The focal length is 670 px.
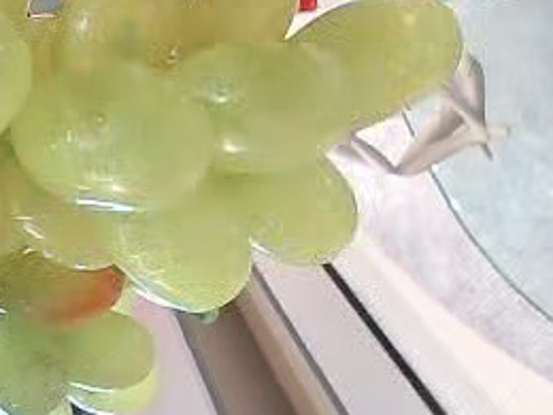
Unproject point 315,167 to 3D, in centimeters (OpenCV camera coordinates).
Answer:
(0.7, -0.7, 12.3)

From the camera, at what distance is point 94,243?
4.36 inches

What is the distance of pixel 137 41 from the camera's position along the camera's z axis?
0.104 meters

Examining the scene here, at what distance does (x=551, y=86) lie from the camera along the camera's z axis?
697mm

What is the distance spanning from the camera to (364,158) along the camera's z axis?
771mm

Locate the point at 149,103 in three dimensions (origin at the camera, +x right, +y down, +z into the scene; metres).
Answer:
(-0.019, -0.016, 0.099)

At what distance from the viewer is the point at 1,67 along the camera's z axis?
8.8 centimetres

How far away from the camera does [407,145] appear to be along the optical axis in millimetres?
799

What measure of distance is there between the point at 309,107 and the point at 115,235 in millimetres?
38

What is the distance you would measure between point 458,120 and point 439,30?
0.680 metres

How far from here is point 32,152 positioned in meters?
0.097

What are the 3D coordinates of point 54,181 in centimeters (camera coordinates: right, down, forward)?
(-3.4, -0.4, 9.8)

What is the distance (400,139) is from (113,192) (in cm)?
72.2

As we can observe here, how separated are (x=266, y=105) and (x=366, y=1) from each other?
0.029 metres

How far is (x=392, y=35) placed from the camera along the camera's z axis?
0.376 feet

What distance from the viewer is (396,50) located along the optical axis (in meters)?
0.113
